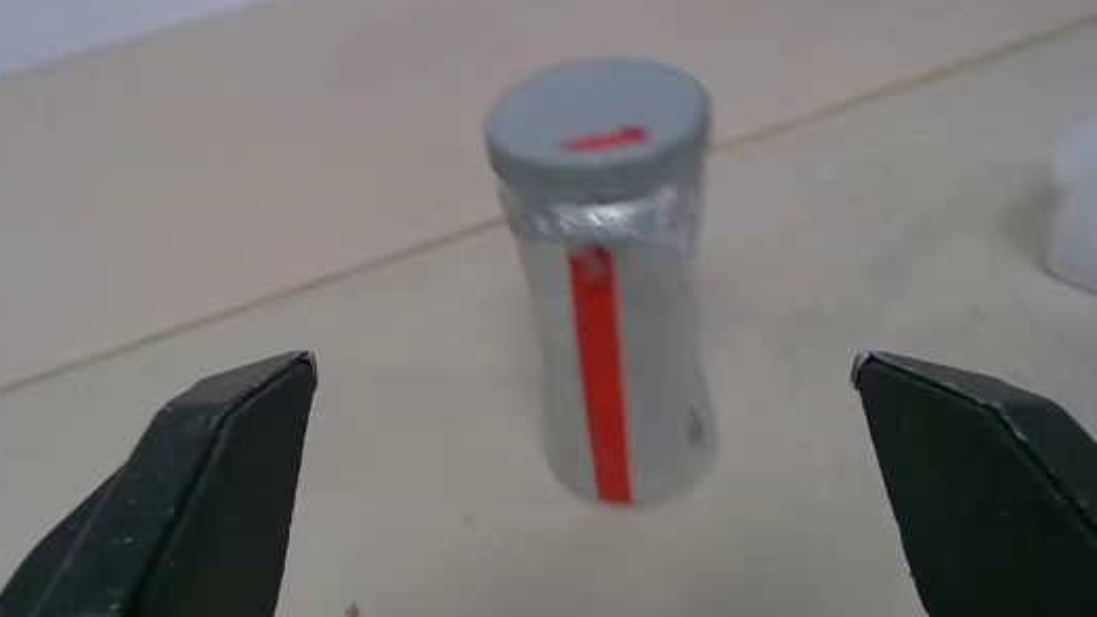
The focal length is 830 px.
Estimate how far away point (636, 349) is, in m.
0.183
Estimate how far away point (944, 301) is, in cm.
25.5
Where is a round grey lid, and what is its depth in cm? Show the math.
Location: (596, 126)
Edges: (485, 137), (707, 121)
Span in pixels = √((707 − 485)² + (137 − 121)²) = 223 px
Actual span ≈ 4.4 cm
Distance from the camera = focal length × actual span / span in pixels = 830 × 4.4 / 223 = 16.4 cm
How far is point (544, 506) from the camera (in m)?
0.222
